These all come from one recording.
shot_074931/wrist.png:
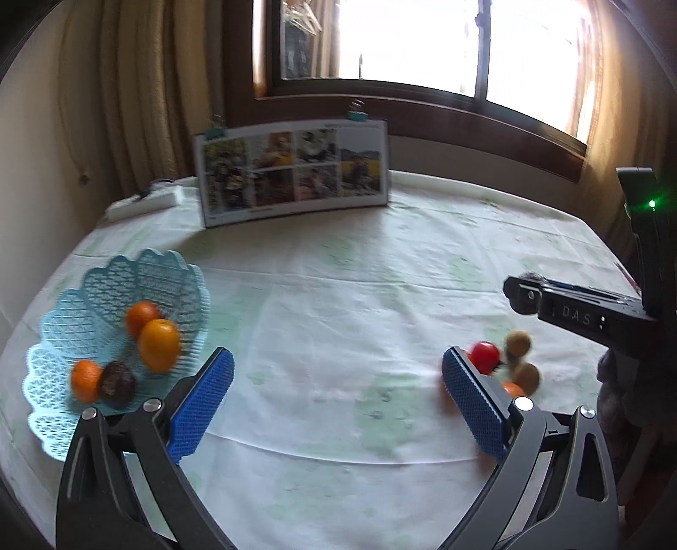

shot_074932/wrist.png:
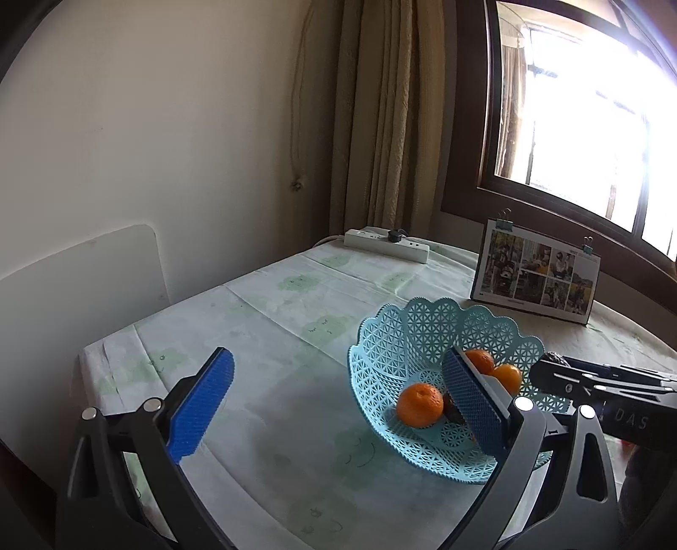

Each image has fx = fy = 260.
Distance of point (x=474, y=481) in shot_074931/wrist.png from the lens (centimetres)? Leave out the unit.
11.7
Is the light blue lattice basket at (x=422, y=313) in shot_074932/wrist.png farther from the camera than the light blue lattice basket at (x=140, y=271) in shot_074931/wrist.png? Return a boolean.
true
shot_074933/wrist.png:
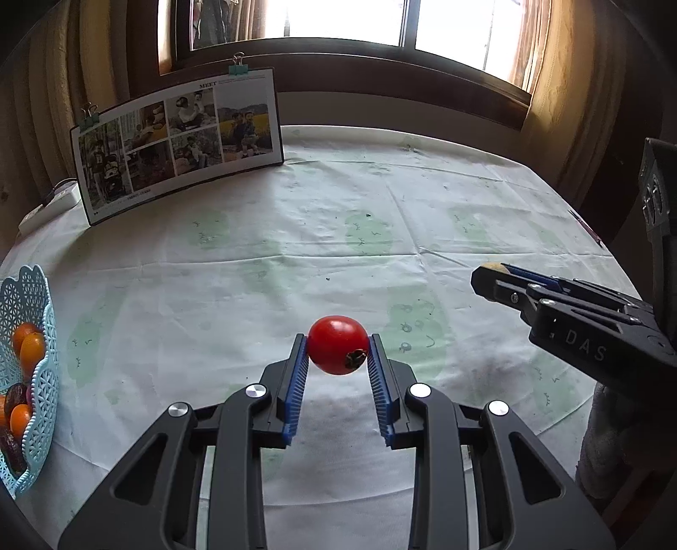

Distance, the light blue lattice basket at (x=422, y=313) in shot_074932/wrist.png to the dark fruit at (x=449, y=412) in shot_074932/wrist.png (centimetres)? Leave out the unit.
12.1
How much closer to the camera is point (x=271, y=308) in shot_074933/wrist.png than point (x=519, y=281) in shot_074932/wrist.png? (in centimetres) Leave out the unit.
20.0
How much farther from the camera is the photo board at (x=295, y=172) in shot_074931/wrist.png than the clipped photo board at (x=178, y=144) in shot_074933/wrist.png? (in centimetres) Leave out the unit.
10.2
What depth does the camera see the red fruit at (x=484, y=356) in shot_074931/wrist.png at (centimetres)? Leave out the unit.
17.3
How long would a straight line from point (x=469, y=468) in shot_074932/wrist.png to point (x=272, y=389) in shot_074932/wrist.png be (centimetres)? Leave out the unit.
18.3
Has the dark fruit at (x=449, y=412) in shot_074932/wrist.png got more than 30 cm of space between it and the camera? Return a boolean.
false
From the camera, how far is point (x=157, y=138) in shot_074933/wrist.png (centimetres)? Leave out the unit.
23.2
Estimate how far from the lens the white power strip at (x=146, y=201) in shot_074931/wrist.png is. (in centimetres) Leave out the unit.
39.4
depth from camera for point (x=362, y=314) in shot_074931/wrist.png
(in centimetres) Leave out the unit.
23.5
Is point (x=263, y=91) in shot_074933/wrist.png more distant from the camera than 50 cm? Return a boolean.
false
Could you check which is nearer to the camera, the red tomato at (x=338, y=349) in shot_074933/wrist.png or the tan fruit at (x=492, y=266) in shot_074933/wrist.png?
red tomato
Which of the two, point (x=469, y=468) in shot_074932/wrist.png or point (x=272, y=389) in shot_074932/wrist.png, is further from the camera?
point (x=272, y=389) in shot_074932/wrist.png
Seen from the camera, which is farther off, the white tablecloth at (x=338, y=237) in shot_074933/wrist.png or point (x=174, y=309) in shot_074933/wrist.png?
white tablecloth at (x=338, y=237) in shot_074933/wrist.png
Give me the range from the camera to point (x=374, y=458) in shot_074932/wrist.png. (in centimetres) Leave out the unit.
16.6
